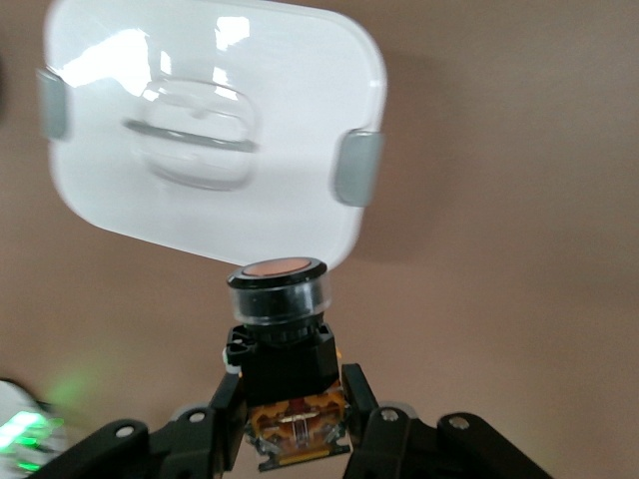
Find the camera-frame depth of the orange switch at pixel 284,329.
~12.4 cm
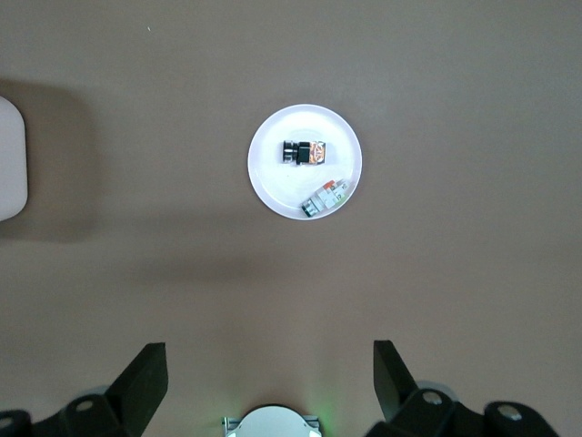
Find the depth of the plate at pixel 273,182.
~58.6 cm
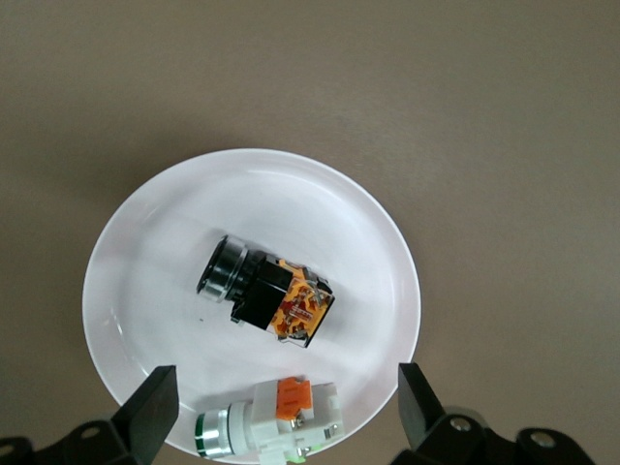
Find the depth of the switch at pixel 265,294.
~19.1 cm
